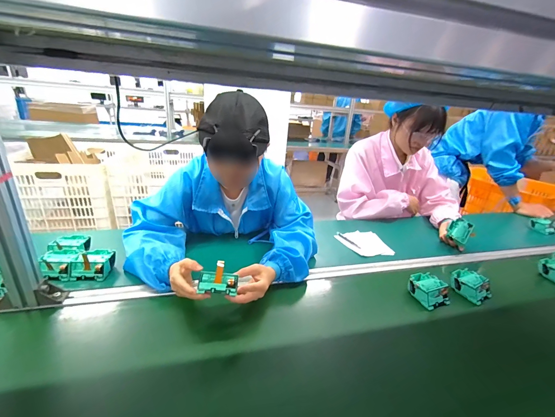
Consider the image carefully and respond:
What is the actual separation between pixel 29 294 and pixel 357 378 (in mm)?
665

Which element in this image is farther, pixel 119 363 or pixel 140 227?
pixel 140 227

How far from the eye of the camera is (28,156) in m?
1.46

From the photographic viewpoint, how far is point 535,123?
1.06 m

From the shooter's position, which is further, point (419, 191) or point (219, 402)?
point (419, 191)

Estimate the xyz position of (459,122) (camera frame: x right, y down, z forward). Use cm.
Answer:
(87.2, -41.2, 127.6)

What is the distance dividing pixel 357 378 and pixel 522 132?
1.20 m

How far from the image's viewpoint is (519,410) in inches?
20.31

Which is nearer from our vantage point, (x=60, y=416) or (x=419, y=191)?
(x=60, y=416)

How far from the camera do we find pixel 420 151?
3.574 feet

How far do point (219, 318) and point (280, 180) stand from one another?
1.345 ft

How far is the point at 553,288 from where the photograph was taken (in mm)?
723

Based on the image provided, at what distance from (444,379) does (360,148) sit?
0.78 meters

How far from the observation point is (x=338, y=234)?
0.90m

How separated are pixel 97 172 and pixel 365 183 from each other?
1.24 metres

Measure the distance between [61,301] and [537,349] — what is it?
996mm

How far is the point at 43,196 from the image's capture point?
49.83 inches

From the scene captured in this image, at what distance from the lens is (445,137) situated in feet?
4.32

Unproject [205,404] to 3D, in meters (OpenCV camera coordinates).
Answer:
(-0.119, 0.325, 0.443)

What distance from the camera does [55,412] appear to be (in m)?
0.37

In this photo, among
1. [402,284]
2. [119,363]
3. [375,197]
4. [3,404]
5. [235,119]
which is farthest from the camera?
[375,197]

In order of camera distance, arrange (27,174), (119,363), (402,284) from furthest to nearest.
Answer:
(27,174)
(402,284)
(119,363)

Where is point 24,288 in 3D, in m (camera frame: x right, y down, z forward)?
(-0.486, 0.153, 0.511)
